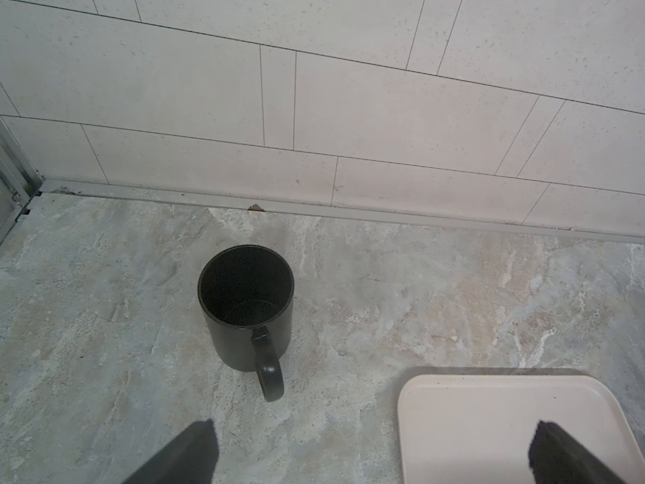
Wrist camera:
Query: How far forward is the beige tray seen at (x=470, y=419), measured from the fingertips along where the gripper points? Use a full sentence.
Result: In the gripper's forward direction, the gap from the tips to the beige tray seen at (x=470, y=419) measures 18.6 centimeters.
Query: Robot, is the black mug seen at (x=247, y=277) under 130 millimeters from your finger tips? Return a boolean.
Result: False
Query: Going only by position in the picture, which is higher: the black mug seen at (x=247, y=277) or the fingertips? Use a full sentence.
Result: In the picture, the black mug seen at (x=247, y=277) appears higher than the fingertips.
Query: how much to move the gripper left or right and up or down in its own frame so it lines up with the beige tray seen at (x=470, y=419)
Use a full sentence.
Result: In the gripper frame, pointing the fingers straight at the beige tray seen at (x=470, y=419) calls for a shift of 10.7 centimeters to the right and 23.6 centimeters down.
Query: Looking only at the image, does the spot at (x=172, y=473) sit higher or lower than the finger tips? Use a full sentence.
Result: In the image, the spot at (x=172, y=473) appears lower than the finger tips.
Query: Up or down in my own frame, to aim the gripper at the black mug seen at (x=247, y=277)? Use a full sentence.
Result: To aim directly at the black mug seen at (x=247, y=277), the end effector must shift, in its own frame, down.
